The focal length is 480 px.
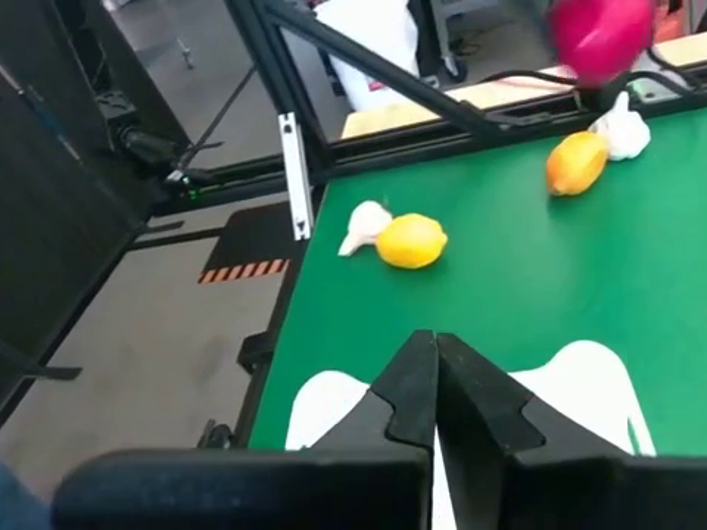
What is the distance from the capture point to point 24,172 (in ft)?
6.93

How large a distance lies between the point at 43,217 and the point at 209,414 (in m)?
1.26

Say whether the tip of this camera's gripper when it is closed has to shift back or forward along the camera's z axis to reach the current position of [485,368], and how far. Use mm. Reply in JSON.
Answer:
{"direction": "back", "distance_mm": 25}

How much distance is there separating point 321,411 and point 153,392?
1.60 meters

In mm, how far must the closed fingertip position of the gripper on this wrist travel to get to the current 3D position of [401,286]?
355

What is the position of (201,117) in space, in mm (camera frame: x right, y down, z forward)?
(-1031, -1010, 3357)

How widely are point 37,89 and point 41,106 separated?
84 mm

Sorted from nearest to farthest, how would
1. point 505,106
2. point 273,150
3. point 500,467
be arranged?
point 500,467, point 505,106, point 273,150

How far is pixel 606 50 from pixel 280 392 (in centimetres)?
35.9

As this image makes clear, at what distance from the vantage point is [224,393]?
5.277 feet

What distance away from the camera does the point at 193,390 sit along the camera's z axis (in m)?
1.66

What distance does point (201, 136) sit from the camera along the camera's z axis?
319.7 centimetres

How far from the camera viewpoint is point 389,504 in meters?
0.04

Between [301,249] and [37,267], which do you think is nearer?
[301,249]

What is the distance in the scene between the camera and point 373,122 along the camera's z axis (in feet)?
2.38

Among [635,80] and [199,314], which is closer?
[635,80]

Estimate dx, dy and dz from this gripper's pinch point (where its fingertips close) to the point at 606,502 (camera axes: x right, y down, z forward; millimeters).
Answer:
(1, 1, -70)

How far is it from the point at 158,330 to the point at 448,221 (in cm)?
173.4

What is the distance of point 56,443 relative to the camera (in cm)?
170.5

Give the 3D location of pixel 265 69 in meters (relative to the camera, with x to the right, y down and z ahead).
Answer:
(-0.098, -0.222, 0.552)

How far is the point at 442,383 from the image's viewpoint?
0.09m

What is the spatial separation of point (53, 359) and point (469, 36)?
110.90 inches

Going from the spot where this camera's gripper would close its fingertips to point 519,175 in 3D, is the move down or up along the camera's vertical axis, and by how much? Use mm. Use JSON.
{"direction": "up", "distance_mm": 119}

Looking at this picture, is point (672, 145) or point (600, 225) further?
point (672, 145)

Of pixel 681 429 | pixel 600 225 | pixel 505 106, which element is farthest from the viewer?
pixel 505 106

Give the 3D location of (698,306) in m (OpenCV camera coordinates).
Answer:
(0.262, 0.032, 0.340)

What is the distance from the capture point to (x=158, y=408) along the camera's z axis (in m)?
1.67
